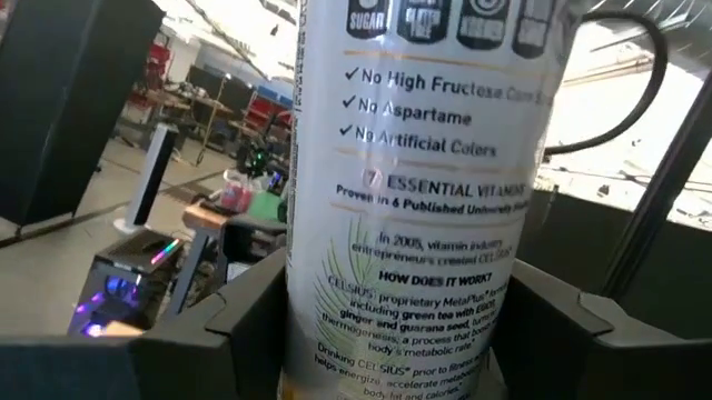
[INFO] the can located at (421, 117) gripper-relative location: right: 0.0 cm; up: 4.8 cm; back: 3.6 cm
